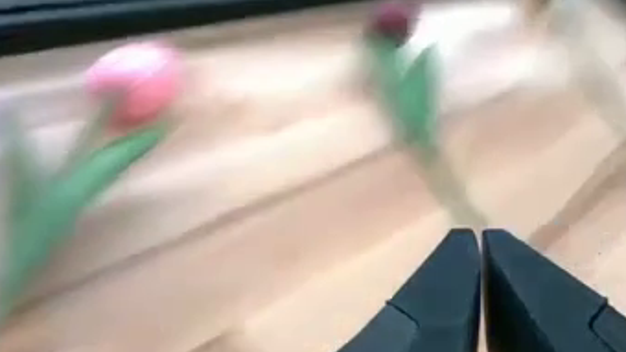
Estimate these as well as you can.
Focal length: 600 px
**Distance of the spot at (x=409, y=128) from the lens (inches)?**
The spot at (x=409, y=128) sits about 14.8 in away.

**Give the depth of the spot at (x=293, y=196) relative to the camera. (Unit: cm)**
It's 31.2 cm away.

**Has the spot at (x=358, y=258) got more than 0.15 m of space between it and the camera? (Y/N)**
Y

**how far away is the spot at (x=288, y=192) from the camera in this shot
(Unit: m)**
Maybe 0.313 m.

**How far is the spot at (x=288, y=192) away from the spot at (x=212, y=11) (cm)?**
My estimate is 15.0 cm.

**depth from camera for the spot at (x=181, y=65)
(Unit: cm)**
Around 35.9 cm.

